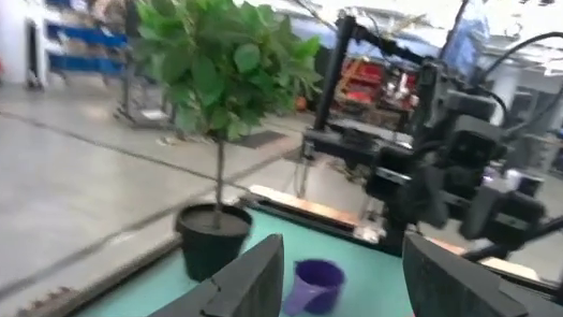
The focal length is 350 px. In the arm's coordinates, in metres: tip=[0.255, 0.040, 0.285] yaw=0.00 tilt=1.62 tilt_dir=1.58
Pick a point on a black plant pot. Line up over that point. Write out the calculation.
Black plant pot: at (210, 245)
Where the gripper would land: below the image
Error right in the image ≈ -0.117 m
Error up in the image ≈ 0.364 m
Image right, in the arm's axes = (cos(yaw), sin(yaw)) = (cos(0.00), sin(0.00)) = (1.000, 0.000)
Image up, in the arm's axes = (-sin(yaw), cos(yaw)) = (0.000, 1.000)
Move = error right × image right + error up × image up = -0.117 × (1.000, 0.000) + 0.364 × (0.000, 1.000) = (-0.117, 0.364) m
Goal = tip + move = (0.255, 0.040) + (-0.117, 0.364) = (0.138, 0.404) m
Distance to move = √((-0.117)² + 0.364²) = 0.382 m
Lined up to begin with (within 0.02 m)? 0.382 ≥ 0.02, so no
